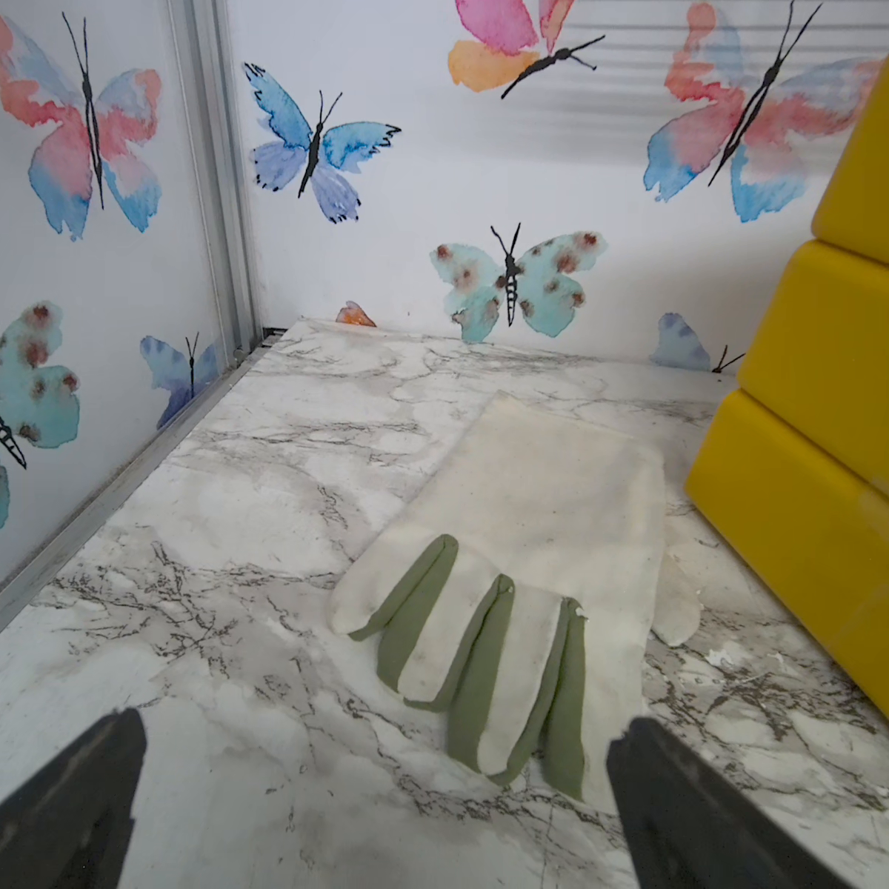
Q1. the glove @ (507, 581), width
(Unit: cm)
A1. Looks like 13.8cm.

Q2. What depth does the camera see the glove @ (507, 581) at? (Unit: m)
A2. 0.258m from the camera.

